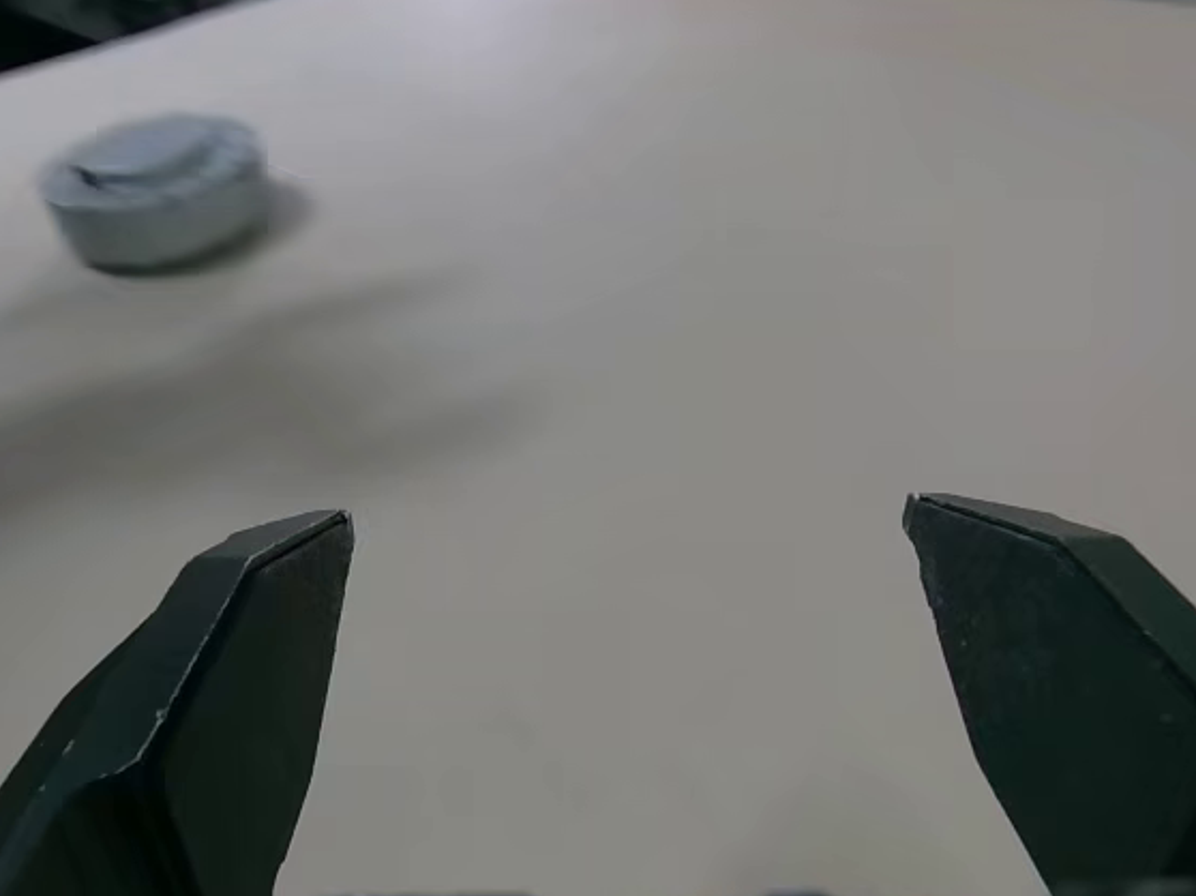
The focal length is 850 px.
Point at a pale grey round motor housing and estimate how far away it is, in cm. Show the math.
Location: (148, 193)
Edges: (58, 222), (265, 160)
Span in the image = sqrt((265 - 58)^2 + (222 - 160)^2) = 216 px
True span ≈ 9.2 cm
Distance from the camera = focal length * true span / span in the image = 850 * 9.2 / 216 = 36.2 cm
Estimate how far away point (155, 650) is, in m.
0.066
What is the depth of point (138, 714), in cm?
6.1
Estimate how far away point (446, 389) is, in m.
0.273
